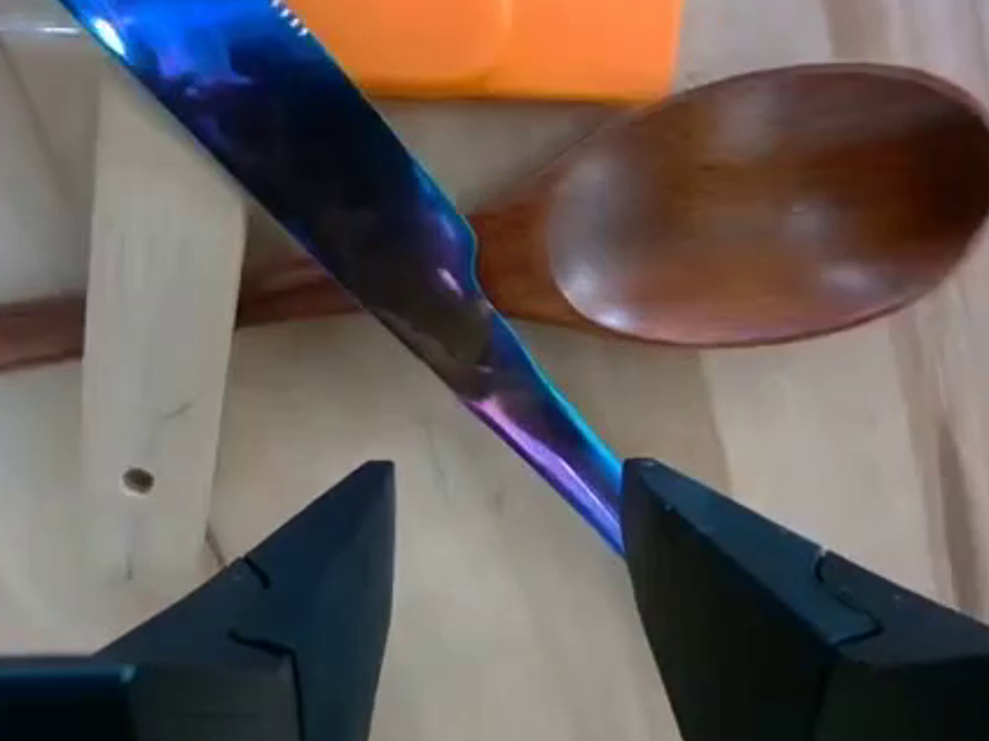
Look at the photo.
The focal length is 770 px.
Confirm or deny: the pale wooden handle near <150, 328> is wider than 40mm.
nope

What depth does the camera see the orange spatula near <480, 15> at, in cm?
about 10.7cm

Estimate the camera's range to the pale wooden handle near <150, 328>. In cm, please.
about 12.2cm

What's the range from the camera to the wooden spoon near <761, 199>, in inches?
about 4.4in

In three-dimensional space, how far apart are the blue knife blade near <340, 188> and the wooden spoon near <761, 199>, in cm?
about 6.1cm

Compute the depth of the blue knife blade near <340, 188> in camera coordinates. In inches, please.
about 4.3in

